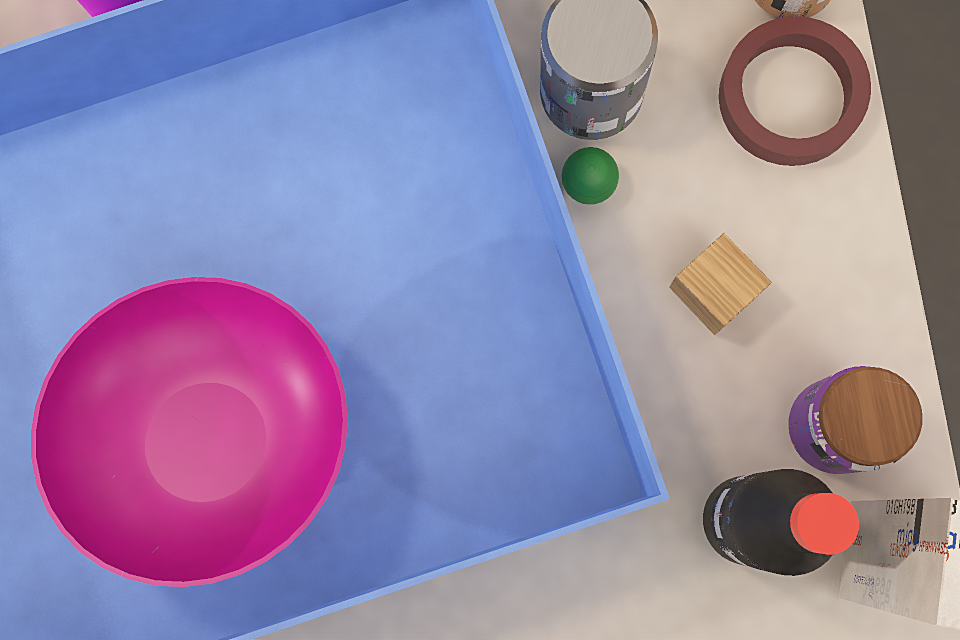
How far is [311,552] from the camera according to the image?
84.1 cm

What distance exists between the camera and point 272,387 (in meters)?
0.806

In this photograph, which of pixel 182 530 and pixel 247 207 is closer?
pixel 182 530

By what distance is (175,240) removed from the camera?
87.9cm

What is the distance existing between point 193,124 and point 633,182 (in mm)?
320

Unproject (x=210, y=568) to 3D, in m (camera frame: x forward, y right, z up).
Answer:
(0.748, -0.164, -0.151)

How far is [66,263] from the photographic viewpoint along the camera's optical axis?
879mm

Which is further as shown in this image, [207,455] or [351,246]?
[351,246]

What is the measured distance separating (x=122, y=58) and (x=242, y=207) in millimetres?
129

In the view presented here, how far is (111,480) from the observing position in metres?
0.784

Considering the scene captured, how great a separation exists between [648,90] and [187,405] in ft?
1.280

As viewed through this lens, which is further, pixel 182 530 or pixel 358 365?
pixel 358 365

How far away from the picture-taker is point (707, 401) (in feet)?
2.783

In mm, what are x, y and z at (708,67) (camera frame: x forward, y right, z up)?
(885, 164, 181)

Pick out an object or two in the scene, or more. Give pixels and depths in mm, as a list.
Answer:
- bottle (779,521): 649 mm

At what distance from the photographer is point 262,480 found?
31.04 inches

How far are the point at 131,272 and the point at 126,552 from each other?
0.217 m

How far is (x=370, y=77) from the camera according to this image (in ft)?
2.924
